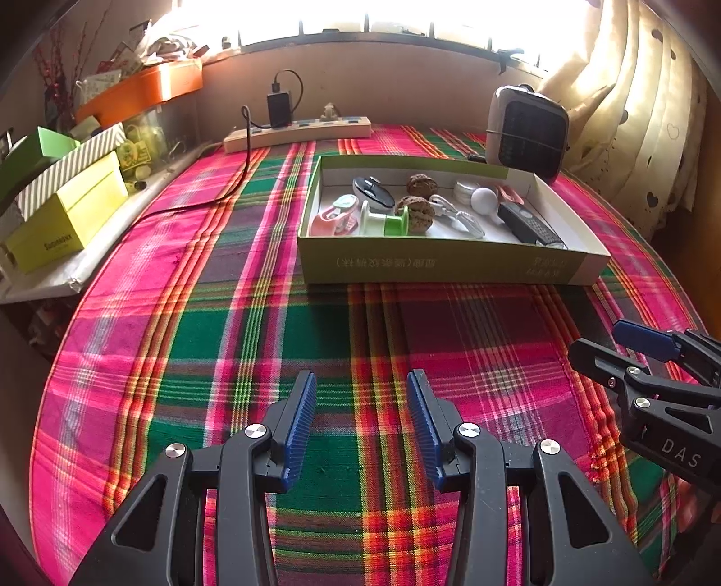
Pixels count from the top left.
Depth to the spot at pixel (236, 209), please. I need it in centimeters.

From the lens, the spot at pixel (236, 209) is about 24.4 centimeters away.

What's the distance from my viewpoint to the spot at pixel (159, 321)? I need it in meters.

Seen from the camera, the spot at pixel (159, 321) lies at a depth of 0.154 meters.

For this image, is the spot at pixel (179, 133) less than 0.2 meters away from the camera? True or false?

False

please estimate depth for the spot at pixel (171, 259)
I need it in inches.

The spot at pixel (171, 259) appears at a camera distance of 7.7 inches.

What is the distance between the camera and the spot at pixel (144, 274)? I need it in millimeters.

The camera is separated from the spot at pixel (144, 274) by 186 millimeters.

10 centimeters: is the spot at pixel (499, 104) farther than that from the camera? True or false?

True

